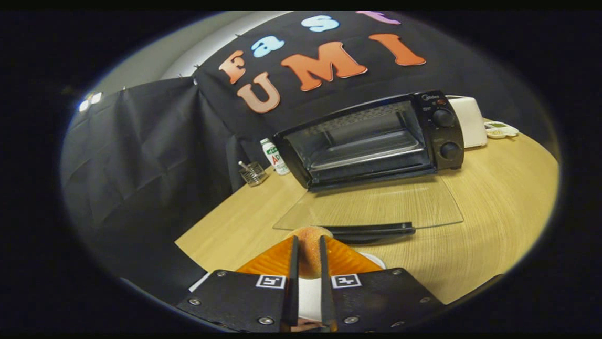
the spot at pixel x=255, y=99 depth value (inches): 39.1
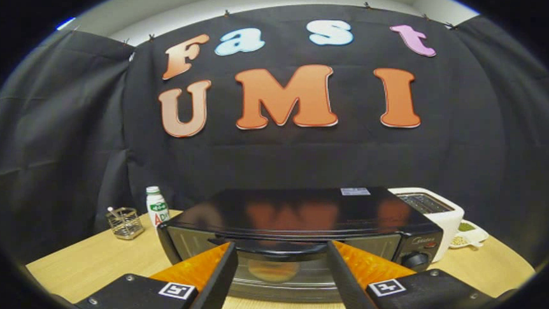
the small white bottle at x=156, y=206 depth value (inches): 19.7
